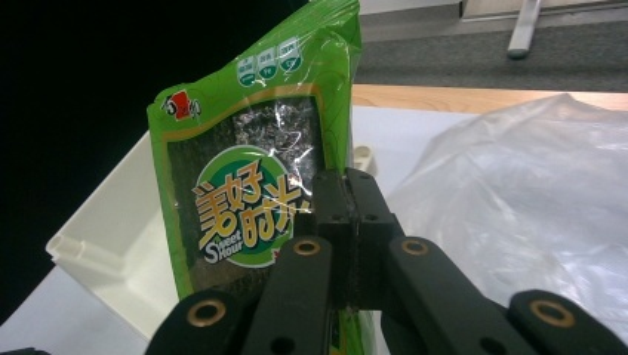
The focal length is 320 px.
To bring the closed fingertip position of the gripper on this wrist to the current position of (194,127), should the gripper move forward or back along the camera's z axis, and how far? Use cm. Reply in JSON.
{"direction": "forward", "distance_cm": 2.8}

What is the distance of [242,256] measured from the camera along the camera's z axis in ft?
0.419

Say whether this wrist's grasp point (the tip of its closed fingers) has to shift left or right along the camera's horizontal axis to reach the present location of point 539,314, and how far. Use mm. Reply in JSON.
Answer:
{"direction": "right", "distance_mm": 29}

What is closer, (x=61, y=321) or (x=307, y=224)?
(x=307, y=224)

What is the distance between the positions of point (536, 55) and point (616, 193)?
4.159 ft

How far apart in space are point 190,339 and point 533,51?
4.994 feet

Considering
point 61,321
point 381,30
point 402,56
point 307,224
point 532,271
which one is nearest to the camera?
point 307,224

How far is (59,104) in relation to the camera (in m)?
0.763

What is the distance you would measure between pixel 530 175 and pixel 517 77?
1.152 metres

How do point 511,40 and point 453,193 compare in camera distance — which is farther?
point 511,40

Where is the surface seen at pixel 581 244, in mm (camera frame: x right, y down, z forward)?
(192, 49, 229)

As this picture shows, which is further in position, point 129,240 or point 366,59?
point 366,59

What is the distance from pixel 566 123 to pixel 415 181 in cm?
10.0

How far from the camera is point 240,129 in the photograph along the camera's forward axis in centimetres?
13.1

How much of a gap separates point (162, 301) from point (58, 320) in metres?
0.144

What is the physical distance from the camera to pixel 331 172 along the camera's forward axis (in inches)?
4.45

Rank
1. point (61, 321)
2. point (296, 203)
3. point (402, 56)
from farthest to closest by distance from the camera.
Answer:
1. point (402, 56)
2. point (61, 321)
3. point (296, 203)

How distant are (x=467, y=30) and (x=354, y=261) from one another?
1.629 metres

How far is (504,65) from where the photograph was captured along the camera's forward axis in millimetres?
1215

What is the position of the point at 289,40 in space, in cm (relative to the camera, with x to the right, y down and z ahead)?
(-0.9, -5.2, 12.2)

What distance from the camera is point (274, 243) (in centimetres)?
12.0

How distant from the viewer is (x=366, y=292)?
81 mm

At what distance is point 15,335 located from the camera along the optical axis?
0.378 metres

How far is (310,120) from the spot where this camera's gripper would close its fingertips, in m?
0.031

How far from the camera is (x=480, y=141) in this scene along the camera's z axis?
217mm

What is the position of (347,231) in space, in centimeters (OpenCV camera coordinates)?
(0.8, 1.3, 8.0)

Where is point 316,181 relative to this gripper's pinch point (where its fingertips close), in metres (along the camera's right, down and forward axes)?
(-0.008, -0.005, -0.009)
